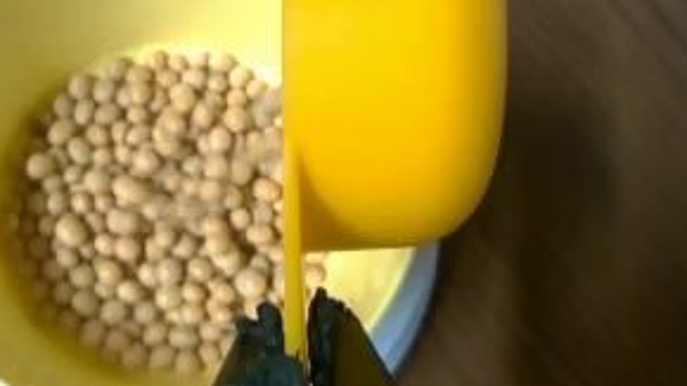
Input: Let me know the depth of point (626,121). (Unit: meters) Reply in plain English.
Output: Point (626,121) has a depth from the camera of 0.294 meters.
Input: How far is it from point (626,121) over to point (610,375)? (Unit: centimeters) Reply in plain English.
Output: As the crow flies, point (626,121) to point (610,375) is 9.2 centimeters.
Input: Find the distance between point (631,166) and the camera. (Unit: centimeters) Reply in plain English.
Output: Measured from the camera, point (631,166) is 28.9 centimeters away.
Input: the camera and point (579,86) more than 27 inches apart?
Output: No.
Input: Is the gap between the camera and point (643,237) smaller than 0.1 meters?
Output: No.
